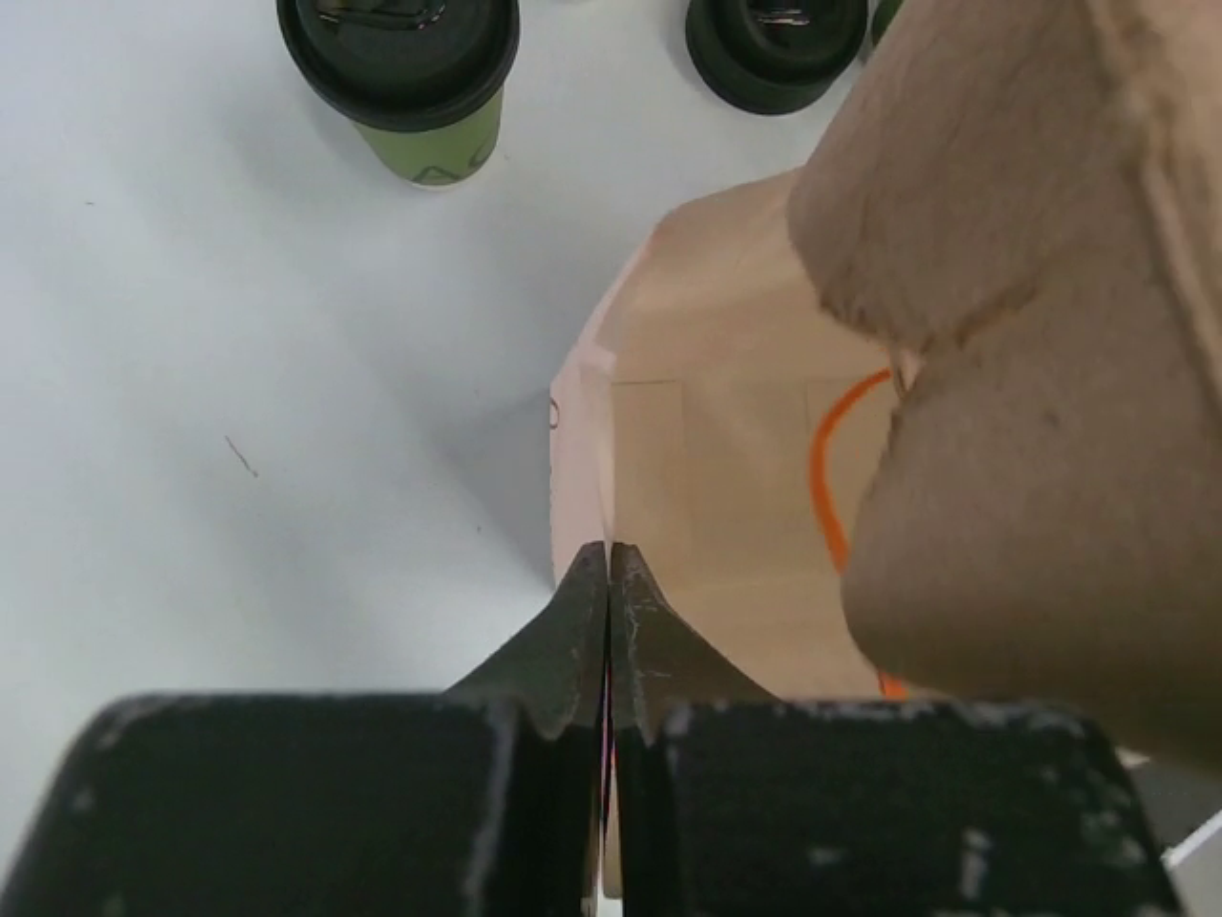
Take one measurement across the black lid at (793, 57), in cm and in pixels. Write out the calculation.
Real size ~ 8.1 cm
Edge pixels: (694, 57), (852, 57)
Size in the image = 852 - 694 = 158 px
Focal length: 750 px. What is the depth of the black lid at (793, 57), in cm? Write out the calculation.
Depth = focal length * real size / size in the image = 750 * 8.1 / 158 = 38.4 cm
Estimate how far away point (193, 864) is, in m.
0.03
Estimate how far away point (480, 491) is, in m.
0.39
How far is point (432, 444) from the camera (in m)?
0.39
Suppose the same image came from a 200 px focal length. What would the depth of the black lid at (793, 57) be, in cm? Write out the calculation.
Depth = focal length * real size / size in the image = 200 * 8.1 / 158 = 10.3 cm
